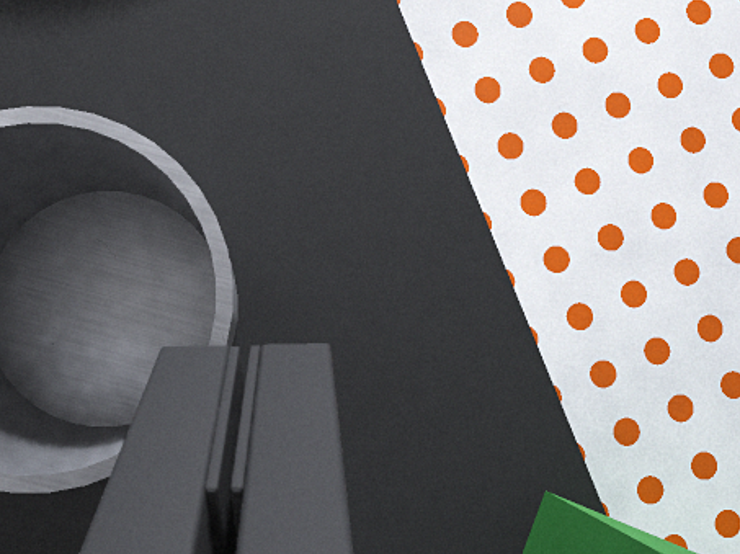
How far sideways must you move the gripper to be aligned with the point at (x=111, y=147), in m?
0.034 meters left
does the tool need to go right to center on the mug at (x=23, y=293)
no
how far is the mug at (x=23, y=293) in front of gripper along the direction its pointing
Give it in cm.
11.2 centimeters
